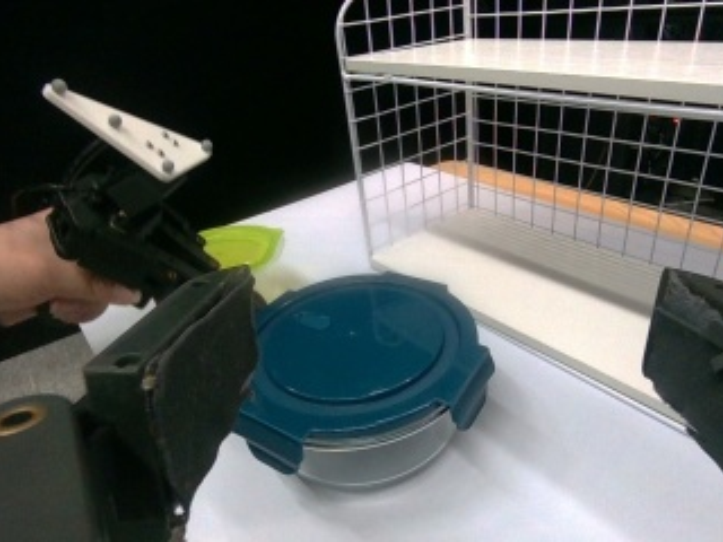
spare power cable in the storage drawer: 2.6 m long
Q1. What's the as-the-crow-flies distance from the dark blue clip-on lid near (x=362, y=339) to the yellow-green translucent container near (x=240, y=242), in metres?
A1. approx. 0.209 m

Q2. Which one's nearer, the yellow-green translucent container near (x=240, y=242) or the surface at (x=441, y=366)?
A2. the surface at (x=441, y=366)

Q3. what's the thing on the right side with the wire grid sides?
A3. a white wire shelf rack

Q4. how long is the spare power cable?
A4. The spare power cable is 2.6 m long.

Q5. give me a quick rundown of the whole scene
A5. A round clear container with a dark blue clip-on lid sits on a white surface between two black gripper jaws. A white wire shelf rack with empty shelves stands behind it to the right, and a lime green item is behind it to the left. On the left a hand is at a black device topped with a white plate with grey balls, and the background is mostly black.

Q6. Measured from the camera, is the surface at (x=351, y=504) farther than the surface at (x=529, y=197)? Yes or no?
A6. no

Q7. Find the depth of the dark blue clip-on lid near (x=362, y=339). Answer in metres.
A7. approx. 0.295 m

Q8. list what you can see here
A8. A round clear container with a blue lid, a lime green item behind it, a white wire rack, a hand with a black device carrying a white marker plate, and black gripper jaws, all around a white table.

